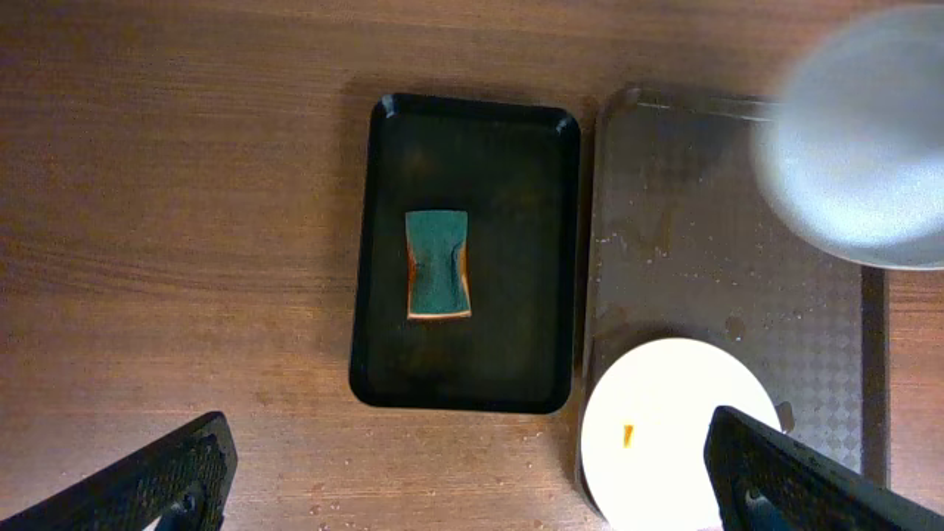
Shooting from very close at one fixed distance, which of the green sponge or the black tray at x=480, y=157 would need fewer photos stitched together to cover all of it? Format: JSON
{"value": "the green sponge"}
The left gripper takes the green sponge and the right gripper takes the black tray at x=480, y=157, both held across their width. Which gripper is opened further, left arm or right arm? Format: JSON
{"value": "right arm"}
